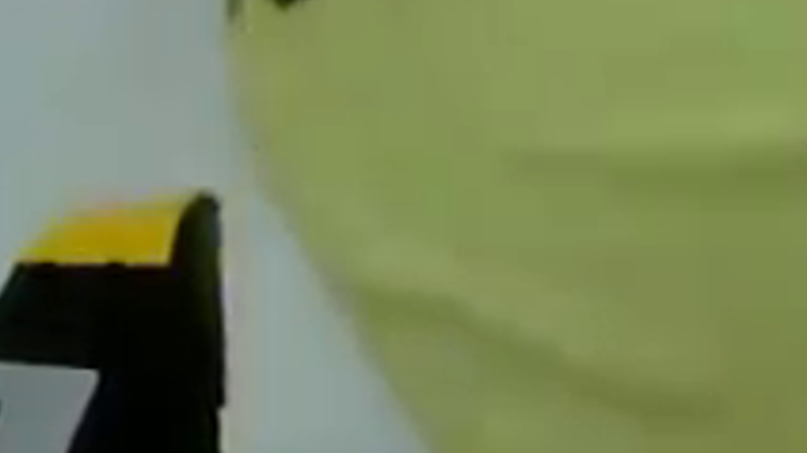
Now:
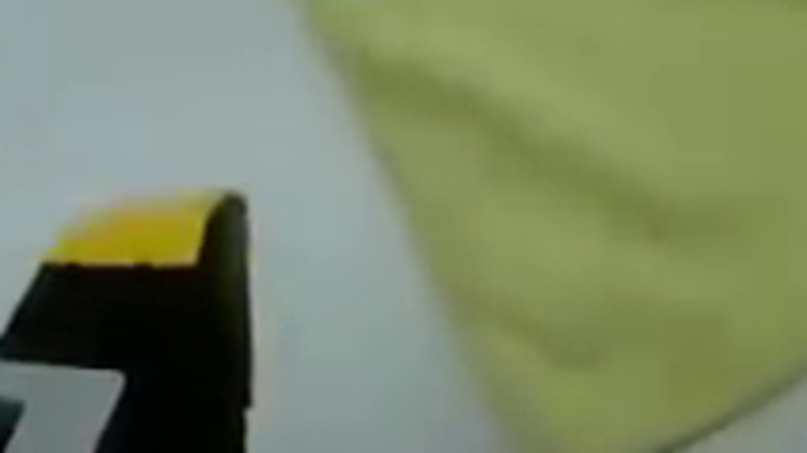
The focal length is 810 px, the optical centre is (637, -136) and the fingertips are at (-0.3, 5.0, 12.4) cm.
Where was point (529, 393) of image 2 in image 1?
out of view
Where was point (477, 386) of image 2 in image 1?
out of view
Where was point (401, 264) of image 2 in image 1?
out of view
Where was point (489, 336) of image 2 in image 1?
out of view
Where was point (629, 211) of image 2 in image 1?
[613, 401]
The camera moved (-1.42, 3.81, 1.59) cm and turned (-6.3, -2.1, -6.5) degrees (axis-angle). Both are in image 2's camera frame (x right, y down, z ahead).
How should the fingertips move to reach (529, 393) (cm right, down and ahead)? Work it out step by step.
Match in image 1: out of view, so can't triangulate
Depth by eye ≈ 15.1 cm
Right of the camera ≈ -2.4 cm
Down from the camera ≈ 11.8 cm
Offset = (right, down, depth) - fingertips = (-2.4, 11.8, 15.1) - (-0.3, 5.0, 12.4) = (-2.1, 6.8, 2.7) cm
If I closed now, would that point be between the fingertips? no
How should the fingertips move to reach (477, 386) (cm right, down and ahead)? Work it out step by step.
Match in image 1: out of view, so can't triangulate
Depth by eye ≈ 15.1 cm
Right of the camera ≈ -3.6 cm
Down from the camera ≈ 11.7 cm
Offset = (right, down, depth) - fingertips = (-3.6, 11.7, 15.1) - (-0.3, 5.0, 12.4) = (-3.3, 6.7, 2.7) cm
If I closed now, would that point be between the fingertips? no
